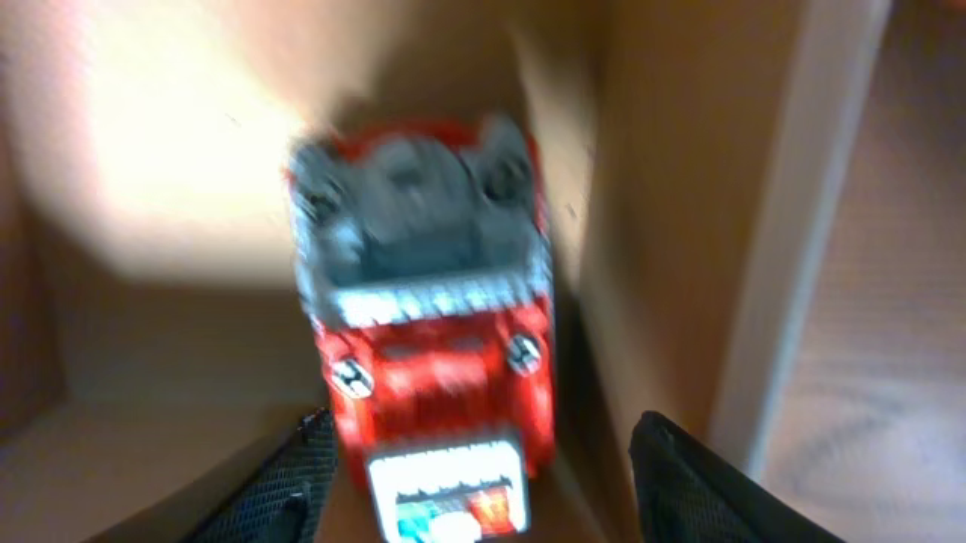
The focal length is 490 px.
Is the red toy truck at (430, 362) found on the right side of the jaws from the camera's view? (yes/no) No.
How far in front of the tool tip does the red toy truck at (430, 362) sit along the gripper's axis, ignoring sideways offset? 2.1 centimeters.
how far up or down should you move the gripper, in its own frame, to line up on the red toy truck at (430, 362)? 0.5 centimeters up.
